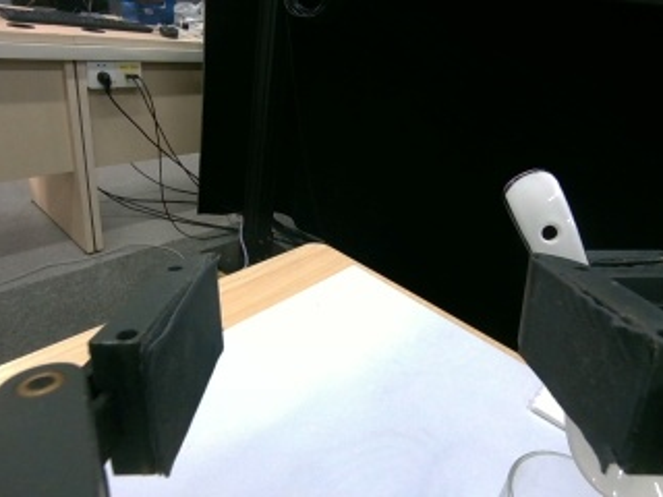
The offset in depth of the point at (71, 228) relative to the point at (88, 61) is 0.4 meters.
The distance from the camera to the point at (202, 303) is 0.1 meters.
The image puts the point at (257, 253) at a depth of 1.7 meters.
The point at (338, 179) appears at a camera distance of 1.5 meters.
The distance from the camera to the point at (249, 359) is 0.4 meters.
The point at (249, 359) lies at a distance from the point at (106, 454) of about 0.3 meters.
